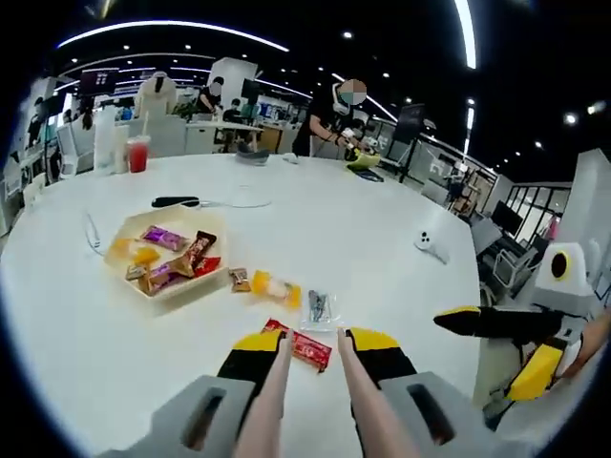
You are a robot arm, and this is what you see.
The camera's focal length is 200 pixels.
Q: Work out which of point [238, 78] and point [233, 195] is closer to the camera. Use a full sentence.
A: Between point [238, 78] and point [233, 195], the one more in the foreground is point [233, 195].
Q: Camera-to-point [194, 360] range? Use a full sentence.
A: The estimated depth of point [194, 360] from the camera is 155 millimeters.
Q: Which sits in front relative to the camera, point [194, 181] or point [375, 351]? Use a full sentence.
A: Of point [194, 181] and point [375, 351], the one in front from the camera's view is point [375, 351].
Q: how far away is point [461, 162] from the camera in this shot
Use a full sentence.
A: Point [461, 162] has a depth from the camera of 4227 millimeters.
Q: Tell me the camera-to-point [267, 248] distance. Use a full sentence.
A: The camera sees point [267, 248] at a depth of 356 millimeters.
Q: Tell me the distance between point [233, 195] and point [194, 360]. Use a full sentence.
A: The segment joining point [233, 195] and point [194, 360] has a length of 432 millimeters.
